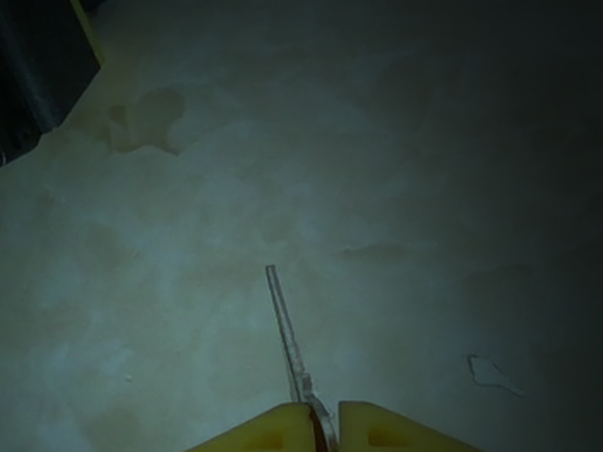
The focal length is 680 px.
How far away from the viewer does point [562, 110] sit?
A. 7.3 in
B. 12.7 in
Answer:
A
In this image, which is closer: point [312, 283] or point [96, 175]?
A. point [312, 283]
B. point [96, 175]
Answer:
A
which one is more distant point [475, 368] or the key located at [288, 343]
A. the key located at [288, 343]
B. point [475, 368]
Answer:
A
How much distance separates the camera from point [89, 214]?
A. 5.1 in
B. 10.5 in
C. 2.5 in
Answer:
B
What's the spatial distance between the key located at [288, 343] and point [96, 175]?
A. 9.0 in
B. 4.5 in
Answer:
B
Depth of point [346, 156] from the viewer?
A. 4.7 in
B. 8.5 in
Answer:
B
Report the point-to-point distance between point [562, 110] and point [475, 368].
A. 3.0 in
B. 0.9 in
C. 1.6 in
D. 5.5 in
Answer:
A
